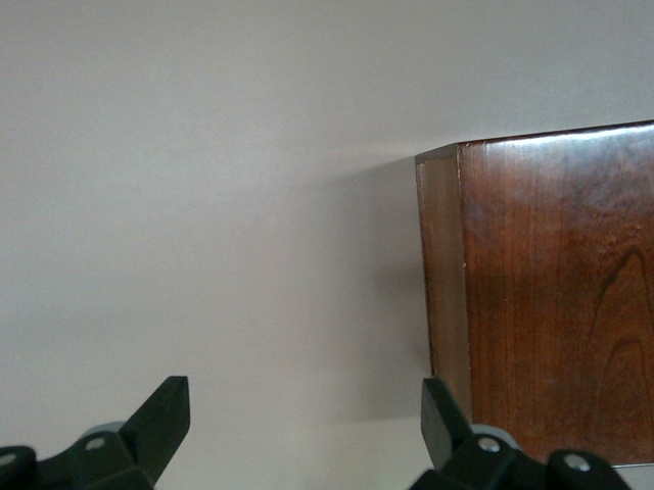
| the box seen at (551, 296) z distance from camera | 37.9 centimeters |
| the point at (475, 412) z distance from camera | 40.8 centimeters |
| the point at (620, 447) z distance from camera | 40.4 centimeters |
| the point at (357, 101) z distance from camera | 56.0 centimeters |
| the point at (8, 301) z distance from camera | 62.6 centimeters |
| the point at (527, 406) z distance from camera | 40.2 centimeters |
